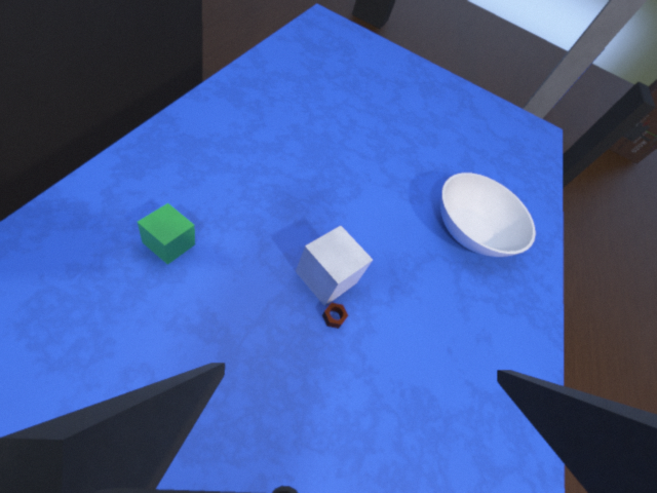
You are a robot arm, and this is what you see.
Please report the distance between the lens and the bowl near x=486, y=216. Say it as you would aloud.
Forty-six centimetres.
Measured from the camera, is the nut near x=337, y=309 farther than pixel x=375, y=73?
Nope.
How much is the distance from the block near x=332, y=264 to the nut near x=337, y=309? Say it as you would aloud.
Five centimetres.
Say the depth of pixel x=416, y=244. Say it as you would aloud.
Forty-one centimetres.
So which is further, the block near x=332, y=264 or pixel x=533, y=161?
Pixel x=533, y=161.
